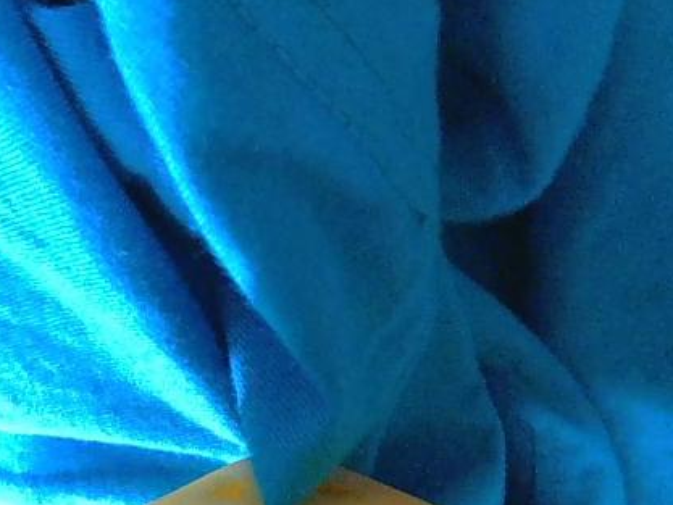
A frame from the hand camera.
Tell me which of the spot at pixel [388, 454] and the spot at pixel [299, 260] sits nearer to the lens.
(1) the spot at pixel [299, 260]
(2) the spot at pixel [388, 454]
1
Identify the one closer to the camera: the spot at pixel [433, 307] or the spot at pixel [207, 136].
(1) the spot at pixel [433, 307]
(2) the spot at pixel [207, 136]
2
What depth does the camera see the spot at pixel [368, 268] at?
(1) 8.5 cm
(2) 18.2 cm
1
What's the z-distance of the spot at pixel [525, 368] from the camera?
(1) 10.9 cm
(2) 6.7 cm
1
Camera-to-spot at pixel [292, 307] range?
(1) 4.6 cm
(2) 7.7 cm
2
I'm wondering how far the spot at pixel [525, 368] is from the spot at pixel [299, 260].
(1) 2.9 cm
(2) 9.0 cm
(3) 5.1 cm
(4) 15.9 cm
3
